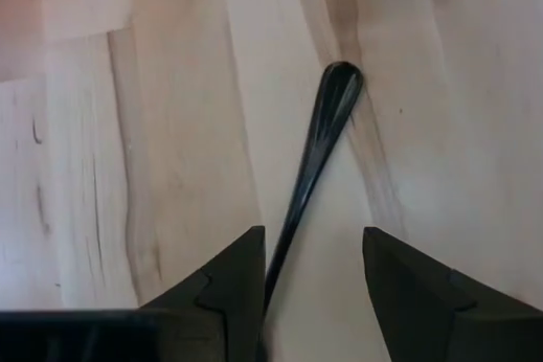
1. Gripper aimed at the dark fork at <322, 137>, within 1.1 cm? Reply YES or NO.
NO
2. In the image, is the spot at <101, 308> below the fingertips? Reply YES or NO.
YES
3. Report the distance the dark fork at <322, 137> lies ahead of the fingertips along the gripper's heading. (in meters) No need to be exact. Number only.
0.04
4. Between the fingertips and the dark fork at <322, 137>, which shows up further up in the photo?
the dark fork at <322, 137>
